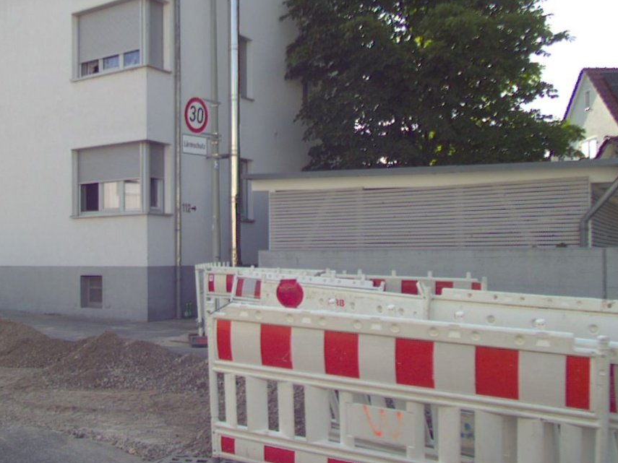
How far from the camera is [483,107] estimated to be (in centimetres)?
1679

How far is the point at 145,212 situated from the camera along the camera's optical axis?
13.1m

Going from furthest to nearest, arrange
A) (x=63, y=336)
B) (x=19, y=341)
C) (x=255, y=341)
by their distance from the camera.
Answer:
(x=63, y=336) → (x=255, y=341) → (x=19, y=341)

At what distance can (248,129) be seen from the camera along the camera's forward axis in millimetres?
16518

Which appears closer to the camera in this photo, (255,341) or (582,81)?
(255,341)

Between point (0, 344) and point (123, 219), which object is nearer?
point (0, 344)

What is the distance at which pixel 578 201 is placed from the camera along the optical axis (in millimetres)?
10292

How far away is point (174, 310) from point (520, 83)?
961 cm

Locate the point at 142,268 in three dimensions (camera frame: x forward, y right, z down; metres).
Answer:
(13.11, -3.09, 0.67)

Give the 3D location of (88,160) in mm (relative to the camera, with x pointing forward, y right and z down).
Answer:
(13974, -4414, -1387)

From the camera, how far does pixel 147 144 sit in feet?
44.0

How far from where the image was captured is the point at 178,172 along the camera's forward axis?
13897mm

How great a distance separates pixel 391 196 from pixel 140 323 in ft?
16.4

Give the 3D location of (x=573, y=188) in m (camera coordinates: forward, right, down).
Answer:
(11.70, 3.81, -0.62)

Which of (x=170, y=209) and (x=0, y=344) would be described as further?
(x=170, y=209)

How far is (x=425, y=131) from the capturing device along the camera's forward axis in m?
16.6

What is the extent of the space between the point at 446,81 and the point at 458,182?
17.2ft

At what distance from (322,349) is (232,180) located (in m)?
6.44

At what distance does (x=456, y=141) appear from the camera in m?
16.7

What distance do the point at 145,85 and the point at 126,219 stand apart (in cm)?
248

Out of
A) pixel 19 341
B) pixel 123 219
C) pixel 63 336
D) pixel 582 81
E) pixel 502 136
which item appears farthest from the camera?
pixel 582 81

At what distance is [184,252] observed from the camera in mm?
14177

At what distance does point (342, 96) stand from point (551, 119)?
16.1 ft
